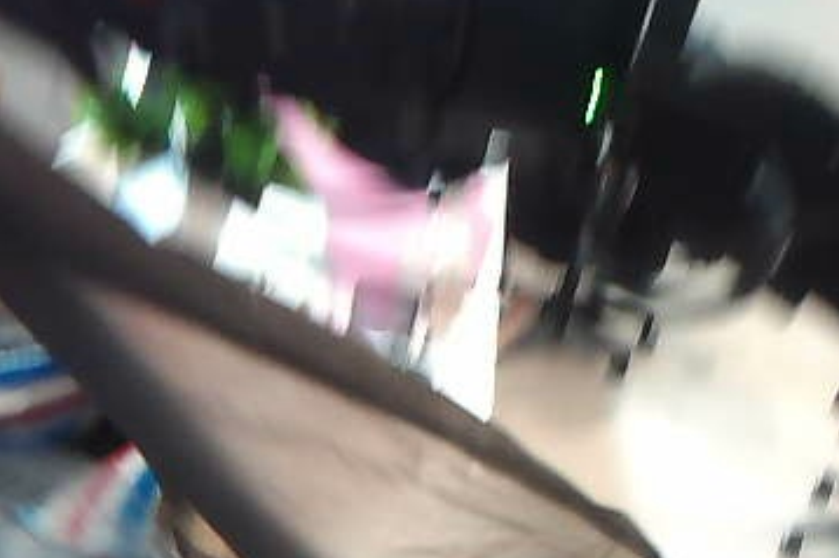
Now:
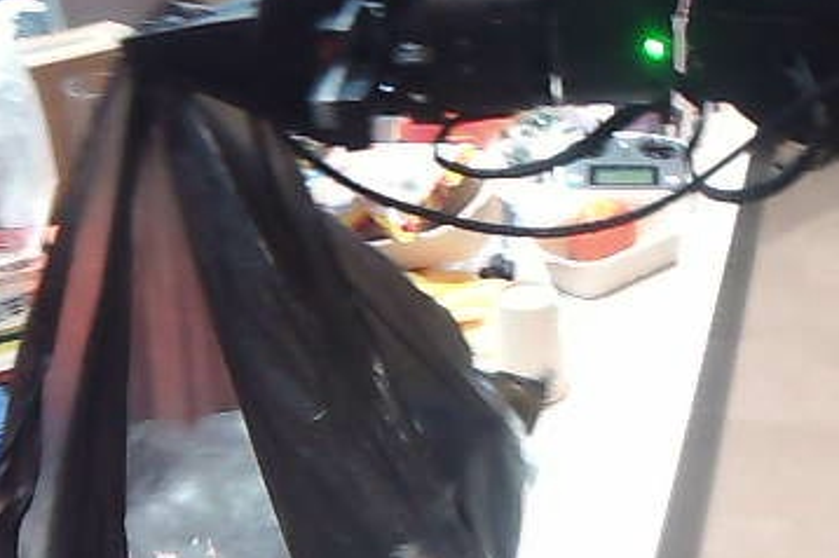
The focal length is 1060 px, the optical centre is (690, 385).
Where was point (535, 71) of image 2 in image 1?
moved
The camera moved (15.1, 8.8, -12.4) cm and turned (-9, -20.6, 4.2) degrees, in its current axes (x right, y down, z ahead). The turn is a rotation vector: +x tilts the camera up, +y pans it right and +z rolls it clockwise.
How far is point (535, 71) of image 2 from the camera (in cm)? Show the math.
Same point in image 1: it moved, so can't triangulate
Depth ≈ 39.1 cm
